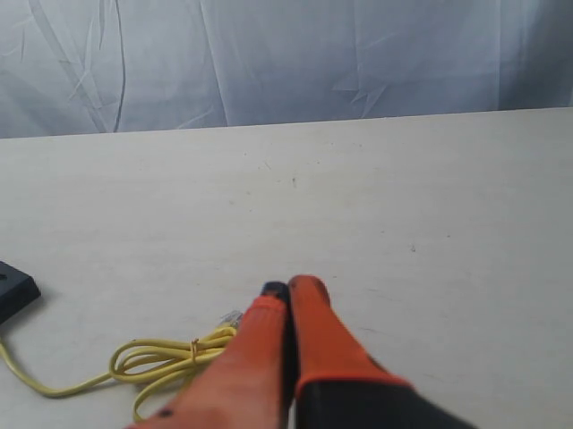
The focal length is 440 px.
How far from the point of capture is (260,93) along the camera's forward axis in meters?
0.788

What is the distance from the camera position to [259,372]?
7.4 centimetres

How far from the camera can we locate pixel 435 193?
480 millimetres

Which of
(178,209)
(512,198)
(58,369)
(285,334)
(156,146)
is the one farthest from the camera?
(156,146)

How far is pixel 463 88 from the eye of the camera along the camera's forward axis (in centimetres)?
72.7

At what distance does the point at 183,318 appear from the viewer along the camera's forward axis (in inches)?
14.49

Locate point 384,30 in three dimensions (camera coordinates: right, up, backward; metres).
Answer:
(0.156, 0.259, -0.697)

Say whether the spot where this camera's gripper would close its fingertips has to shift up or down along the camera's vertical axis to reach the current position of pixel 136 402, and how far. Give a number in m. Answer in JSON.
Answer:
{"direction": "down", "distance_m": 0.104}

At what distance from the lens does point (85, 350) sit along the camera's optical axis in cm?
35.0

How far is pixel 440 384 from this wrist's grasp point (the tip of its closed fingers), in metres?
0.221

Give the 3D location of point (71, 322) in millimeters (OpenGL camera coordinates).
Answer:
(-182, -108, -378)

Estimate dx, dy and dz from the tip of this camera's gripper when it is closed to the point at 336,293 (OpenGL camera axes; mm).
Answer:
(41, -49, -253)

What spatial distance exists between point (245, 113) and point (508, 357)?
61.5 cm

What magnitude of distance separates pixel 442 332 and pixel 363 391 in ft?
0.953

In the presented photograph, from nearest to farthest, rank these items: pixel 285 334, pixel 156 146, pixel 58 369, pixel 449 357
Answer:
pixel 285 334 → pixel 449 357 → pixel 58 369 → pixel 156 146

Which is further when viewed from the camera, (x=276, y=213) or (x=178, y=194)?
(x=178, y=194)

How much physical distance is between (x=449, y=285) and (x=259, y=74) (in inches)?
20.70

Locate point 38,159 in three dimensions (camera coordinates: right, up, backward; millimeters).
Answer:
(-373, 55, -672)

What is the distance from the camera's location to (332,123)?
66.4cm

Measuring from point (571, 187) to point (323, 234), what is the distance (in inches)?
10.41

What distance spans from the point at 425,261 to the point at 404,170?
16.3 cm

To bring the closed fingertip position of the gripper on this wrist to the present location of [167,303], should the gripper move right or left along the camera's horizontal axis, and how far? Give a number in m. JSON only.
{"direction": "left", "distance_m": 0.104}

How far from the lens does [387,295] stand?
1.195ft

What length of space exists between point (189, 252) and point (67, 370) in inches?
5.74

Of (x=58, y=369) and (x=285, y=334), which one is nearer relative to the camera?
(x=285, y=334)

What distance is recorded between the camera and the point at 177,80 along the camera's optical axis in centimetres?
80.1

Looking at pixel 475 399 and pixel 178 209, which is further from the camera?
pixel 178 209
